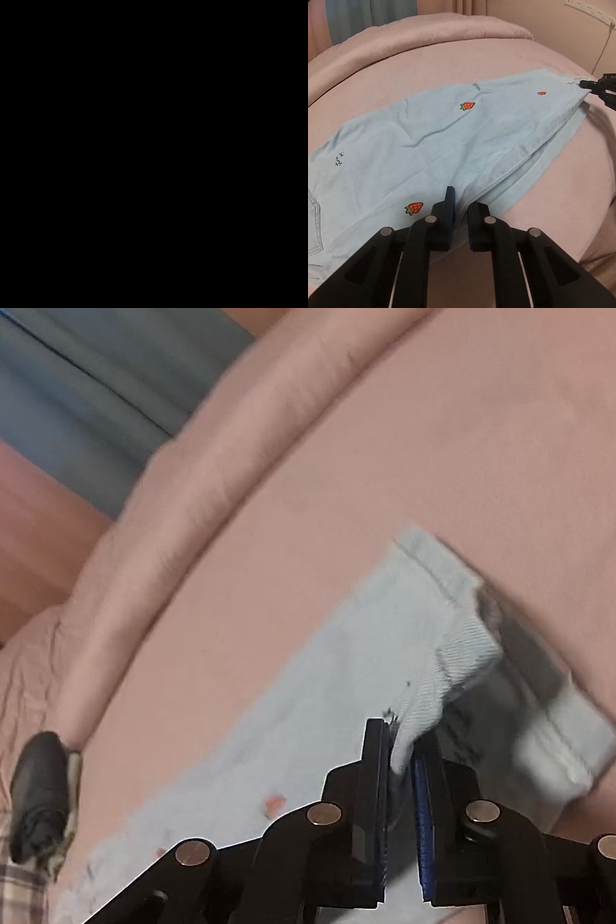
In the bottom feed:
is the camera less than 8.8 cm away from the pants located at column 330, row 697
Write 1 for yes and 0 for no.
0

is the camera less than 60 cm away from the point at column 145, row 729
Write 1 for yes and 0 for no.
1

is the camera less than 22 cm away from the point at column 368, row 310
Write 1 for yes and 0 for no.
0

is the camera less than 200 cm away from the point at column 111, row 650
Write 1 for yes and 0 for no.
1

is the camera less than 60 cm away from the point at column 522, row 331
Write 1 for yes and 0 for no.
1

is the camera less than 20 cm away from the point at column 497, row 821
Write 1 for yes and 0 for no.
1

